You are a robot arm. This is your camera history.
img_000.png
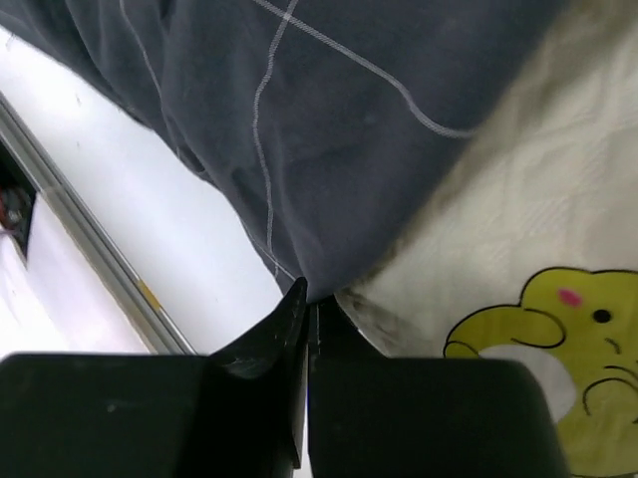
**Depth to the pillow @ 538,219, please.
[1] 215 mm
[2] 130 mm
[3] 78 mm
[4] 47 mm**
[3]

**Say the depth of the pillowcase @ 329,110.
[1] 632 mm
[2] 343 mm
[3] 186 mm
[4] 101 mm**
[4]

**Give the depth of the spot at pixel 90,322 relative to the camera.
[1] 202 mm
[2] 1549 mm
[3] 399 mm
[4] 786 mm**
[3]

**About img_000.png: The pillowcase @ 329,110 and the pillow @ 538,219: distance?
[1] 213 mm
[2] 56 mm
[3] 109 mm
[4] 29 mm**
[2]

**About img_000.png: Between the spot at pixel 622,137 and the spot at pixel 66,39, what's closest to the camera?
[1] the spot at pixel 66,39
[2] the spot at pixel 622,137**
[2]

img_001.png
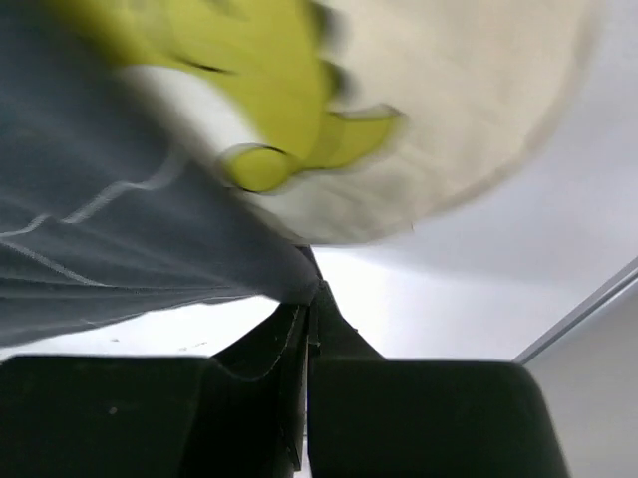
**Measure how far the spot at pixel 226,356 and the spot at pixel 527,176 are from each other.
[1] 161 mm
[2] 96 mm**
[1]

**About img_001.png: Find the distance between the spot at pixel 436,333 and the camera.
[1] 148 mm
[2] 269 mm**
[2]

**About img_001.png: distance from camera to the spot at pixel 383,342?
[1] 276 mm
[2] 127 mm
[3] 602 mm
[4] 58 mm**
[1]

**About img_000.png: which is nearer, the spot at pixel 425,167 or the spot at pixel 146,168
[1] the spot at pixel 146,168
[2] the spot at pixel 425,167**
[2]

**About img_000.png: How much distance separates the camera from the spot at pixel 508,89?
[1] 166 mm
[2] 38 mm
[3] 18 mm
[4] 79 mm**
[4]

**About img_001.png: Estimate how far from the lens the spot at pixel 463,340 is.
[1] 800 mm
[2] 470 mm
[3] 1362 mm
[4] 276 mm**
[4]

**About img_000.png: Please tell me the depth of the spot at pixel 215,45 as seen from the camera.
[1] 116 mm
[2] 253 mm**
[1]

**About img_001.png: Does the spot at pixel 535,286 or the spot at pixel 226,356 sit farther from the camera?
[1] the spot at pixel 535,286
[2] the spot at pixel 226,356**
[1]

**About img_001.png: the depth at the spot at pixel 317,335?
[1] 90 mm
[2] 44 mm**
[1]

